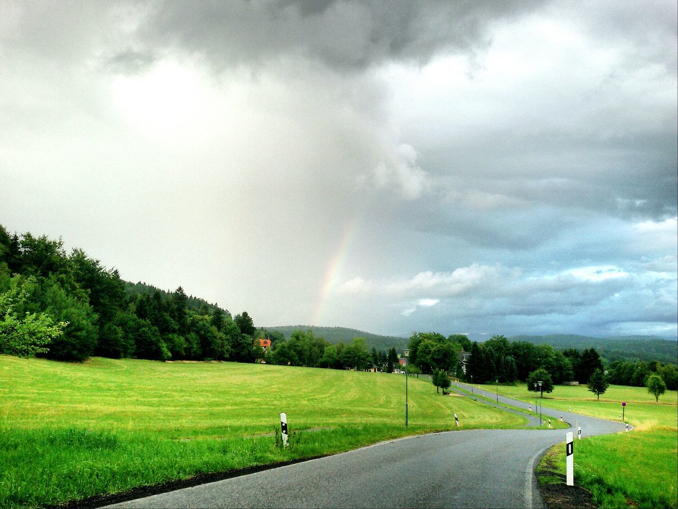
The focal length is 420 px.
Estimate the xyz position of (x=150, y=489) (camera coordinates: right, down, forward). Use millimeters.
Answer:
(-3780, 4715, 8391)

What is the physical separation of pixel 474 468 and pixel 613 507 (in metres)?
3.48

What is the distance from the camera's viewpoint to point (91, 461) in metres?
10.0

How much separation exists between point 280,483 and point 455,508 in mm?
3588

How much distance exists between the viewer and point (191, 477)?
31.2 feet

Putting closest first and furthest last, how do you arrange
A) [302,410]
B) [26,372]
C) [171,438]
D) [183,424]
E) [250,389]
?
[171,438] < [183,424] < [26,372] < [302,410] < [250,389]

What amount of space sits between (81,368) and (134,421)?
32.7 m

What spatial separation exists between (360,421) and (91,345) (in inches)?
1890

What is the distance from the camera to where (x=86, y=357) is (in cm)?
6066

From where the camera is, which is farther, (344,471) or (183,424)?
(183,424)

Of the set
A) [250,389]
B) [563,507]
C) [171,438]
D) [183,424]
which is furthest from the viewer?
[250,389]

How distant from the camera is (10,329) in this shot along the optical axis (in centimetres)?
1574

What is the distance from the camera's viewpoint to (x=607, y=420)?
202 ft

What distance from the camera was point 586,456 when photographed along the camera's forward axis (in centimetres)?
1730

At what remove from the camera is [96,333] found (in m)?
66.7

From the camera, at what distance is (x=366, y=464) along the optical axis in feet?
37.6

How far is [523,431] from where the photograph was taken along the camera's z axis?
116ft

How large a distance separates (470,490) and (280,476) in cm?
420

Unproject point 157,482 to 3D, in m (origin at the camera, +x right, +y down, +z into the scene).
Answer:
(-3.89, 4.88, 8.96)

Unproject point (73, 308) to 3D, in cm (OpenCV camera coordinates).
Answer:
(-3509, 710, 5522)

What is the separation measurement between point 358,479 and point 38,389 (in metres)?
29.7

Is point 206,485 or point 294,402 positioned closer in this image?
point 206,485

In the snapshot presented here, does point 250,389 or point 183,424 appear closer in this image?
point 183,424
